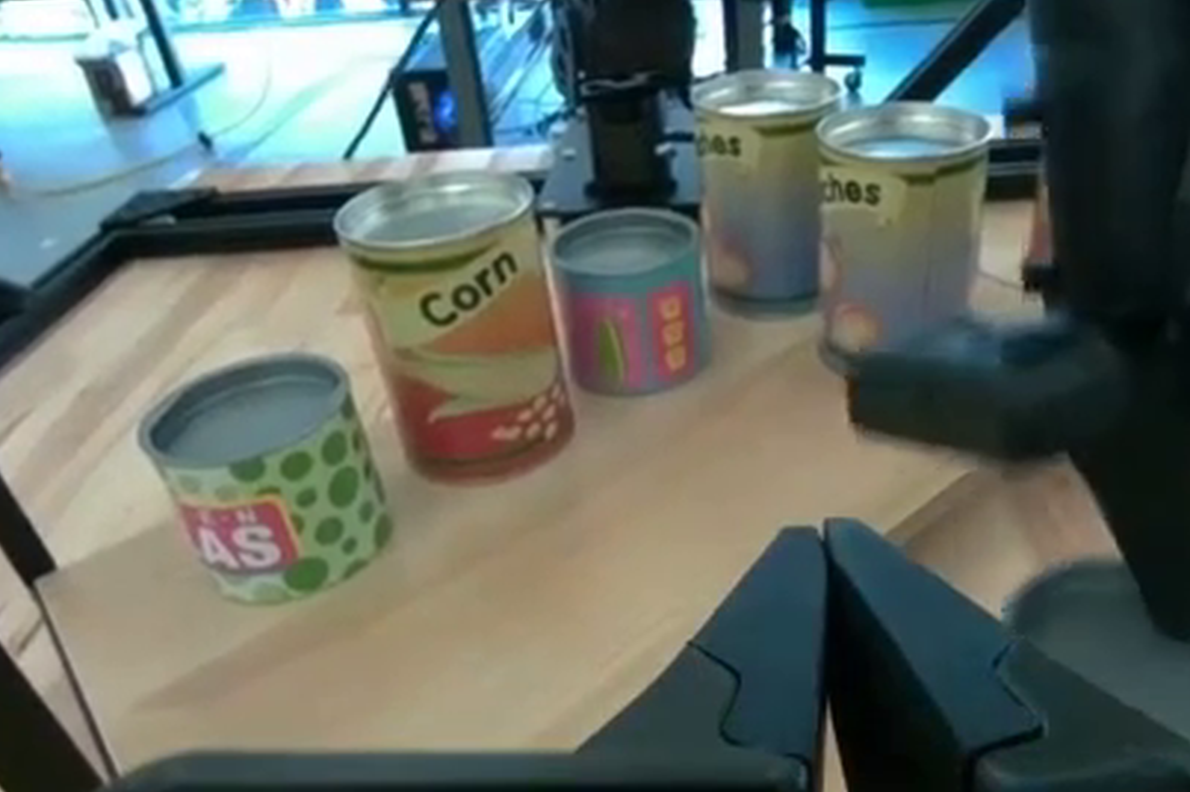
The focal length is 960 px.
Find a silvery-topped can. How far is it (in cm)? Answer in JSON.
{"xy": [760, 107], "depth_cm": 40.4}
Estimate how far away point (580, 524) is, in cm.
33.4
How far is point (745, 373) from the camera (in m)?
0.410
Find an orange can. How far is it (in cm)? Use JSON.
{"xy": [438, 234], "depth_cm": 31.8}
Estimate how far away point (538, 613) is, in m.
0.300
